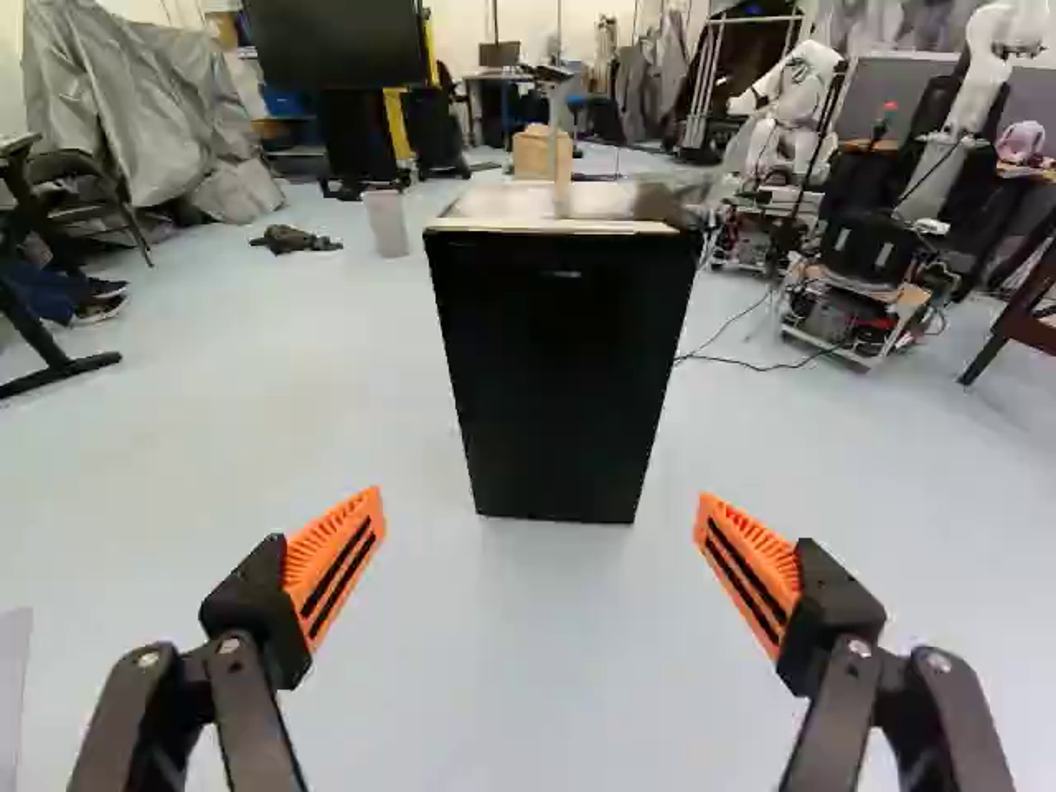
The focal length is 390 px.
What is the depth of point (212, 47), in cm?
275.7
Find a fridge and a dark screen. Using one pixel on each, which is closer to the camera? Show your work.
Fridge: at (570, 413), depth ≈ 86.7 cm
Dark screen: at (329, 42), depth ≈ 321.1 cm
Compare the depths: 86.7 < 321.1
Closer to the camera: fridge
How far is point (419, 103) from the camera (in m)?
4.348
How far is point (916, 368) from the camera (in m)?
1.747
